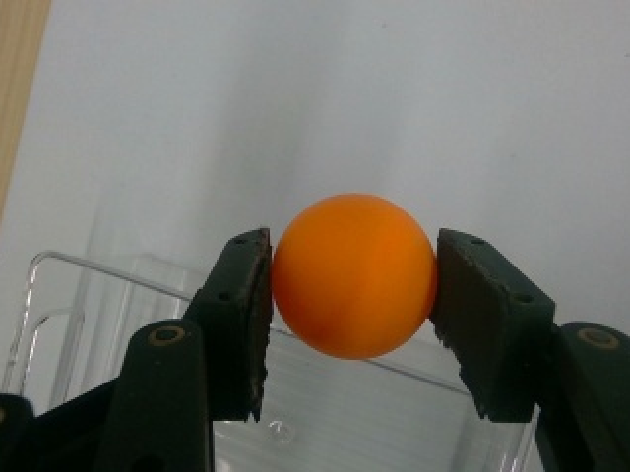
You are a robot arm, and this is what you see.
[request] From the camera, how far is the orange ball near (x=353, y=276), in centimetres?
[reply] 8
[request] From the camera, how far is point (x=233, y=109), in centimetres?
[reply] 28
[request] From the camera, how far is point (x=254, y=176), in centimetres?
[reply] 27
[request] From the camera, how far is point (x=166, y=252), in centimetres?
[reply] 29
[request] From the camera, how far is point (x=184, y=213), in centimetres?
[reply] 28
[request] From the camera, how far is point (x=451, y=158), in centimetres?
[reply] 24
